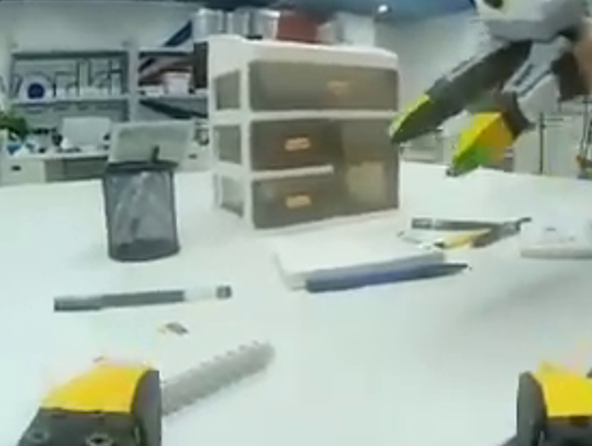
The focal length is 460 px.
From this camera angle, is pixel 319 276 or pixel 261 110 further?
pixel 261 110

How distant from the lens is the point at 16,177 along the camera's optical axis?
7.854 feet

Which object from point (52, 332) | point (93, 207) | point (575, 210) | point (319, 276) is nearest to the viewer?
point (52, 332)

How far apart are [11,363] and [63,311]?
0.085 metres

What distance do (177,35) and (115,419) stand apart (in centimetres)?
559.4

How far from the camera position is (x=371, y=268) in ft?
1.240

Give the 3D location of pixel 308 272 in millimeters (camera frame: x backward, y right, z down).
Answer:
(-370, 10, 41)

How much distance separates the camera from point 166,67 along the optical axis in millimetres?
4905

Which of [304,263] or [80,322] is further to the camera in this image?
[304,263]

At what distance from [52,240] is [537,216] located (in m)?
0.644

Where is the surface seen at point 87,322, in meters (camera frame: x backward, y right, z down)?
(-0.302, -0.152, 0.075)

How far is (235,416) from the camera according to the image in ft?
0.666

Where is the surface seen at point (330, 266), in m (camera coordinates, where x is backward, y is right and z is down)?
(-0.379, 0.028, 0.036)

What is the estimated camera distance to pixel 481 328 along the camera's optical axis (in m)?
0.276

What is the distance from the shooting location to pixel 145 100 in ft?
15.901

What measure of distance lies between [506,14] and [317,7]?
611.6 cm

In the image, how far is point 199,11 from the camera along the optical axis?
493.3 cm

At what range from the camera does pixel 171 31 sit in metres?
5.120

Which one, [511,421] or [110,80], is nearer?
[511,421]

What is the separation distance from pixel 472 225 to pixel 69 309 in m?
0.443

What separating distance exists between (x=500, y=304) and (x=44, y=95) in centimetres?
538.3

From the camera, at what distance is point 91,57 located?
183.36 inches

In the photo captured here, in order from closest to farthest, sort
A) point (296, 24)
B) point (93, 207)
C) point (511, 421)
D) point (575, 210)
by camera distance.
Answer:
point (511, 421) < point (575, 210) < point (93, 207) < point (296, 24)
